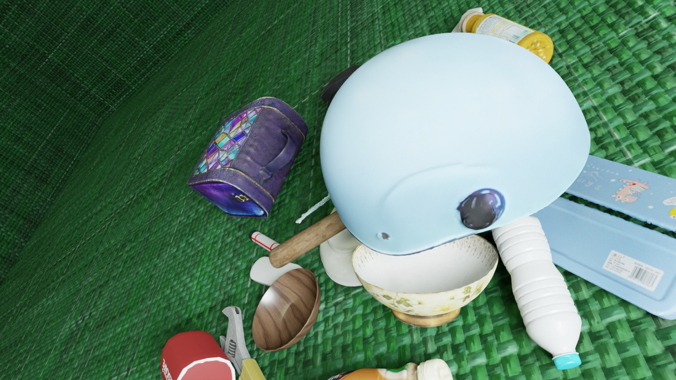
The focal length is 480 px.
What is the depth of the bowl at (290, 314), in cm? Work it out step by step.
Edges: (310, 270), (264, 350)
Physical size across the line of sight ≈ 12.4 cm
Size in the image = √((310 − 264)² + (350 − 270)²) = 92 px
Depth = focal length × physical size ÷ size in the image = 480 × 12.4 ÷ 92 = 64.7 cm
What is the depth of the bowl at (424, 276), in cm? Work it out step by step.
Edges: (353, 269), (498, 257)
Physical size across the line of sight ≈ 14.8 cm
Size in the image = √((498 − 353)² + (269 − 257)²) = 145 px
Depth = focal length × physical size ÷ size in the image = 480 × 14.8 ÷ 145 = 49.0 cm
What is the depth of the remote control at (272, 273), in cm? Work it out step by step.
Edges: (259, 257), (300, 267)
Physical size across the line of sight ≈ 6.5 cm
Size in the image = √((300 − 259)² + (267 − 257)²) = 42 px
Depth = focal length × physical size ÷ size in the image = 480 × 6.5 ÷ 42 = 74.3 cm
